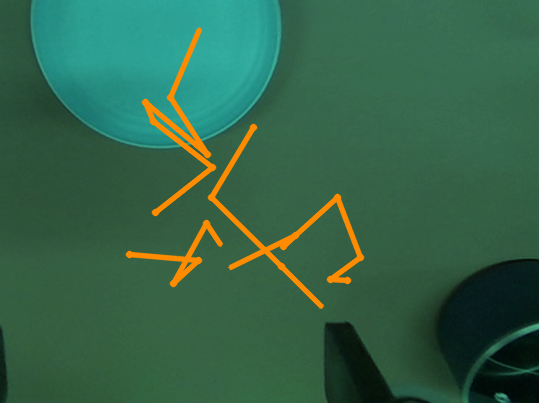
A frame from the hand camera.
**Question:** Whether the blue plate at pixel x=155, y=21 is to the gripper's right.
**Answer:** no

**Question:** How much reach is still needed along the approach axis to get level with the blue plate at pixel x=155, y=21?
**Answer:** 11.8 inches

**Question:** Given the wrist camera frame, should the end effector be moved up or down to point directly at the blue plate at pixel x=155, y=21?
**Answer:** up

